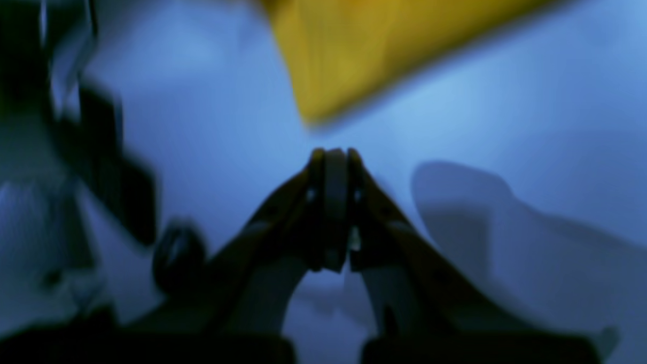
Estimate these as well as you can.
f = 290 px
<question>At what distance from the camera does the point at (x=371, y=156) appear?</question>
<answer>17.3 cm</answer>
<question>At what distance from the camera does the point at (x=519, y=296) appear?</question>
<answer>12.8 cm</answer>
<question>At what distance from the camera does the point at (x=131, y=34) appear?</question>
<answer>38.6 cm</answer>
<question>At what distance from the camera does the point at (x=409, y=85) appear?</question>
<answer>15.0 cm</answer>
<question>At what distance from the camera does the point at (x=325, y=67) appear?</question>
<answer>18.3 cm</answer>
